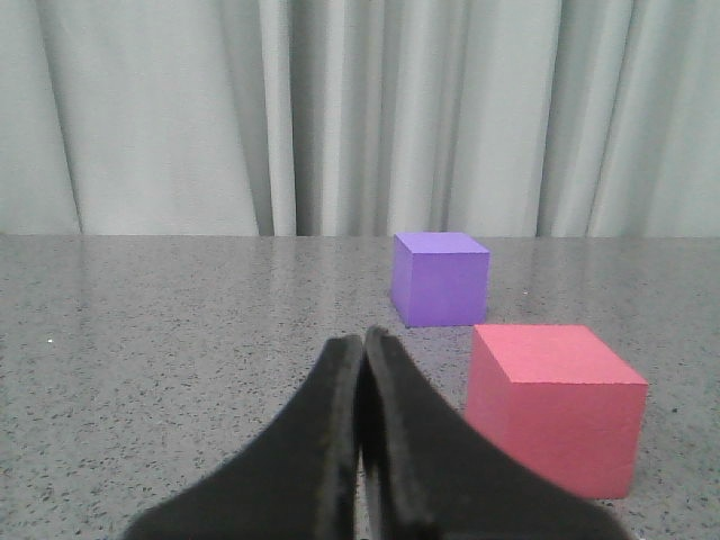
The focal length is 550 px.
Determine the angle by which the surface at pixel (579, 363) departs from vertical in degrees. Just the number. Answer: 90
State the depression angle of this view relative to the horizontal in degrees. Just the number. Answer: 18
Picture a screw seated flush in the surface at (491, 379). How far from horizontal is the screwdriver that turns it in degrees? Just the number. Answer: 1
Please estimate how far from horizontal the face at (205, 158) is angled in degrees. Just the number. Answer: 90
